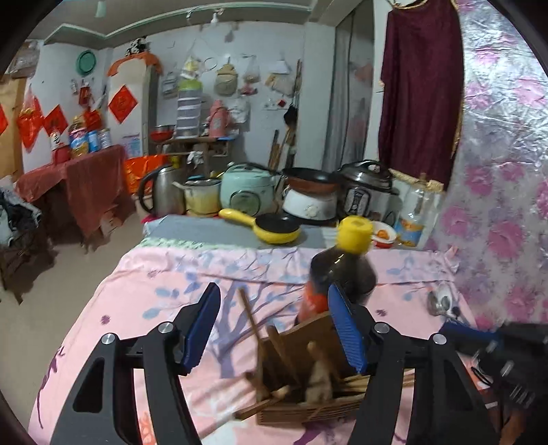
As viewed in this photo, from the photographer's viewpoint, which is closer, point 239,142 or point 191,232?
point 191,232

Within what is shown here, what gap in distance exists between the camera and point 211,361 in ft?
0.954

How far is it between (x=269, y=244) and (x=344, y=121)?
1875 millimetres

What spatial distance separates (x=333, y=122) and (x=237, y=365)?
220.7cm

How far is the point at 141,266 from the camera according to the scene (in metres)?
0.473

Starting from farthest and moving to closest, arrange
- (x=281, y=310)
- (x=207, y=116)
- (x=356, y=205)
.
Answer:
(x=207, y=116) → (x=356, y=205) → (x=281, y=310)

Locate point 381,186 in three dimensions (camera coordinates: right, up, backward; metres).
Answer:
(0.443, 0.193, -0.786)

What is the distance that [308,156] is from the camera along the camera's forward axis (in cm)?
208.5

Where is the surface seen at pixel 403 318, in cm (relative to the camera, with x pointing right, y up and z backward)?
(29.2, -19.5, -38.7)

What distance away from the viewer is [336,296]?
0.345 ft

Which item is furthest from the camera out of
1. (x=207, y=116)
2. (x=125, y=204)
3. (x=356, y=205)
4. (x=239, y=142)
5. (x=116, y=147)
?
(x=239, y=142)

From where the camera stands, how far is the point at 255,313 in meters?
0.398

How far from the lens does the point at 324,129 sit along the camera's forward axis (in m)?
1.941

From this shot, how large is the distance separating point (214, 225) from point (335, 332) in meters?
0.620

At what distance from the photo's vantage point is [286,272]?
51.2 cm

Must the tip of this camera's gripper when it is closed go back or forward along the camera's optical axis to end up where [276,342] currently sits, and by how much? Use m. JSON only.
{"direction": "forward", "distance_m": 0.048}

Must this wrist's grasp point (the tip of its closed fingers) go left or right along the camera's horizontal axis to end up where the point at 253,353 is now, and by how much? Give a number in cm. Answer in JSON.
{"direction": "left", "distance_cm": 3.7}

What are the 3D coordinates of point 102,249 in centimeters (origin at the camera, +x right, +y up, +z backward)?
(-143.3, -13.9, -131.0)

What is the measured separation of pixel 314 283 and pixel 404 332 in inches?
12.79

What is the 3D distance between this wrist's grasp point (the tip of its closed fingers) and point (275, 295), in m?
0.332

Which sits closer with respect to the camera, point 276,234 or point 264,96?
point 276,234

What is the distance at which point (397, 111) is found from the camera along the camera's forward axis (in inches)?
29.75

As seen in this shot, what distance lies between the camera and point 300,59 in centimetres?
167.0

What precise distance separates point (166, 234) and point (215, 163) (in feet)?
4.819

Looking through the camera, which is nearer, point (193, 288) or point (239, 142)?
point (193, 288)

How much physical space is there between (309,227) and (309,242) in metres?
0.105

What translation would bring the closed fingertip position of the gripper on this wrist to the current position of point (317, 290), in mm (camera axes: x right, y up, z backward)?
(41, -22, -67)
